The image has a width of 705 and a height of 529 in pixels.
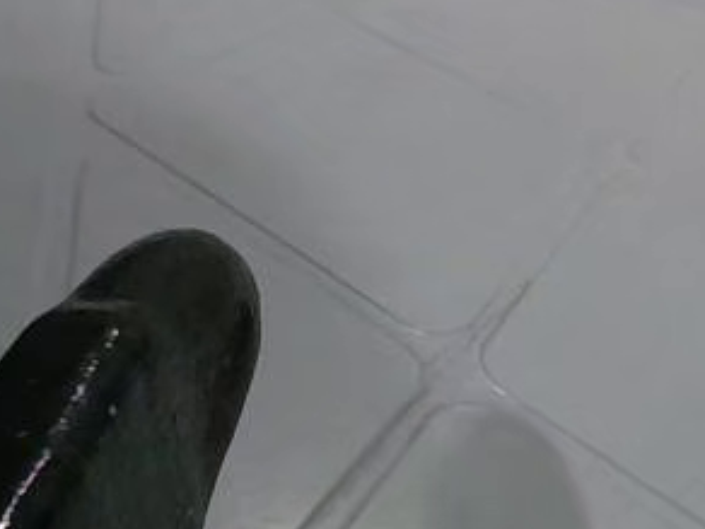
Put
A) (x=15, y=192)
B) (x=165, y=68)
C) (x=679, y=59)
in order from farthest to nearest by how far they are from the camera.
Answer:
(x=679, y=59) → (x=165, y=68) → (x=15, y=192)

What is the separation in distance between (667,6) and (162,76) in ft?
0.819

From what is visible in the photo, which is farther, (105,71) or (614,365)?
(105,71)

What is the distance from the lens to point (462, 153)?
255 millimetres

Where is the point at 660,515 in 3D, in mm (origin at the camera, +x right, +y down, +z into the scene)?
(51, 42, 160)

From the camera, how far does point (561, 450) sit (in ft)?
0.554

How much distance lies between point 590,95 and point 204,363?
24.3 centimetres

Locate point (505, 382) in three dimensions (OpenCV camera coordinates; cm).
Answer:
(2.9, 2.2, 18.2)

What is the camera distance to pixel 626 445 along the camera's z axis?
172 mm

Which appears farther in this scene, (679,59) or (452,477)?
(679,59)

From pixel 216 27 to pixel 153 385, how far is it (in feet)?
0.745

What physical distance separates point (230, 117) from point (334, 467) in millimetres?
115

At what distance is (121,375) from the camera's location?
7.4cm

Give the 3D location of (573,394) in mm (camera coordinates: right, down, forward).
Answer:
(42, 24, 182)

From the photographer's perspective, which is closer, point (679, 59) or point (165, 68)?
point (165, 68)

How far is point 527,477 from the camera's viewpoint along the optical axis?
6.38 inches

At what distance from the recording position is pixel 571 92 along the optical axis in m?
0.304

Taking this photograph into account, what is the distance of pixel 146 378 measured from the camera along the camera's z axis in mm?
76

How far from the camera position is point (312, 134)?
24.7 cm

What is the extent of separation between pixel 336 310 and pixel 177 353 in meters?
0.108

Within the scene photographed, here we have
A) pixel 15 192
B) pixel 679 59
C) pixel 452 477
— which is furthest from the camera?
pixel 679 59

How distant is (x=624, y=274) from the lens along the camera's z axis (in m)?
0.221

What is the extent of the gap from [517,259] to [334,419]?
0.230ft
